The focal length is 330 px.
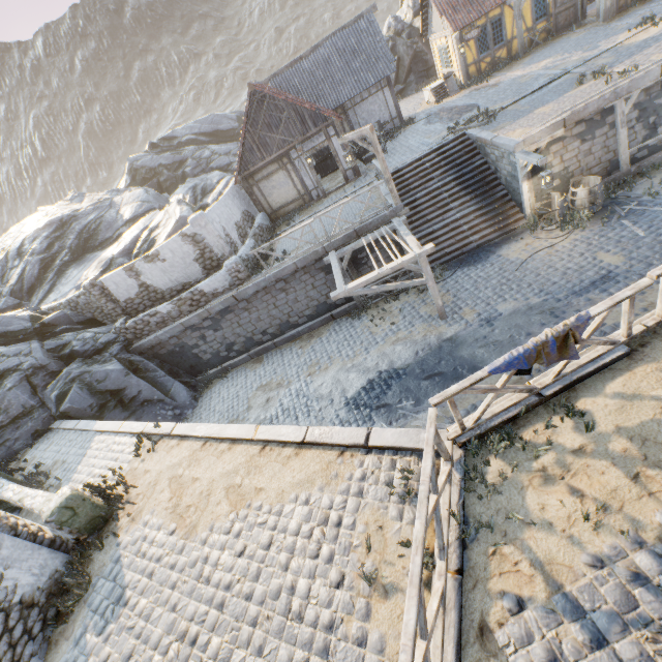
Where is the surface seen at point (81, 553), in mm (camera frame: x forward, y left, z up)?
(7617, 5749, -5130)

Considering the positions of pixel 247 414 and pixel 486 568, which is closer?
pixel 486 568

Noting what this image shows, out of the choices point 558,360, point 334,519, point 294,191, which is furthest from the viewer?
point 294,191

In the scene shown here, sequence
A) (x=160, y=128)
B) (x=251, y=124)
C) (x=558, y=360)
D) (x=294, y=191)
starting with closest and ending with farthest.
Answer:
(x=558, y=360) < (x=251, y=124) < (x=294, y=191) < (x=160, y=128)

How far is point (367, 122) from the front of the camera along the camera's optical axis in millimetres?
21109

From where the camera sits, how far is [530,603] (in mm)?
3762

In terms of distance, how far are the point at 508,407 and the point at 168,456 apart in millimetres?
8145

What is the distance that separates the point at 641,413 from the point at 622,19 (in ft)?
73.7

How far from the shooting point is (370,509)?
5.31m

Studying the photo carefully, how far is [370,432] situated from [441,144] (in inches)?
589

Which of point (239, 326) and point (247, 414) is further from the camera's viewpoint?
point (239, 326)

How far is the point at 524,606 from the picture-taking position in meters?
3.76

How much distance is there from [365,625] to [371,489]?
1712mm

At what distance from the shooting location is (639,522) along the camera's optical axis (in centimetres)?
380

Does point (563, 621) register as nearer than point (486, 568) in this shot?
Yes

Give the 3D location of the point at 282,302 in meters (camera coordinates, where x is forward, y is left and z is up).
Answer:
(15.12, 2.20, 1.30)

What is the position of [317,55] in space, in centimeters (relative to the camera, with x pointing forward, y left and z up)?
(1984, 84, 1653)

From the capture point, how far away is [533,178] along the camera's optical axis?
1291cm

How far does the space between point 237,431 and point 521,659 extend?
6.21 meters

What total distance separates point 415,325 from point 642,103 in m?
11.2

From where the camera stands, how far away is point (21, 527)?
6.90 metres

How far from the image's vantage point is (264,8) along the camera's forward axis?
7975 cm

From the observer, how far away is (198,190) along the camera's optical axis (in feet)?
86.9
